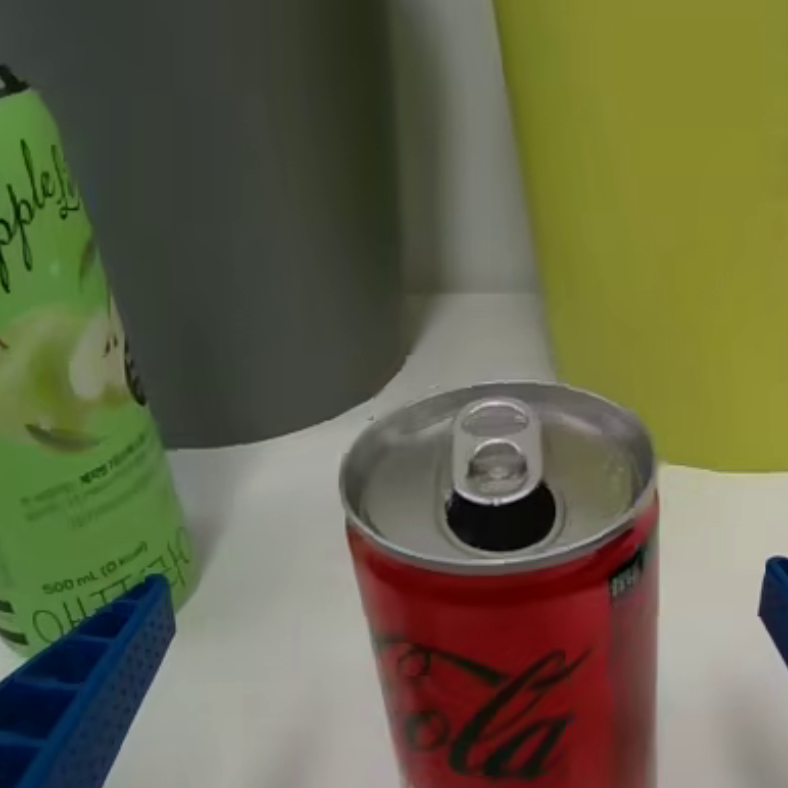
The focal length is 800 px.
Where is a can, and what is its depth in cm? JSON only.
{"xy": [511, 580], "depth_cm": 11.2}
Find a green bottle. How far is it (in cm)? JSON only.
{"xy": [74, 480], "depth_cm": 22.0}
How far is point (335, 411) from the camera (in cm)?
36.6
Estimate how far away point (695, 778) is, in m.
0.19
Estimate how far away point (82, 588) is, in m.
0.23
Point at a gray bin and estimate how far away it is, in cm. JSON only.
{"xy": [215, 43], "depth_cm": 28.0}
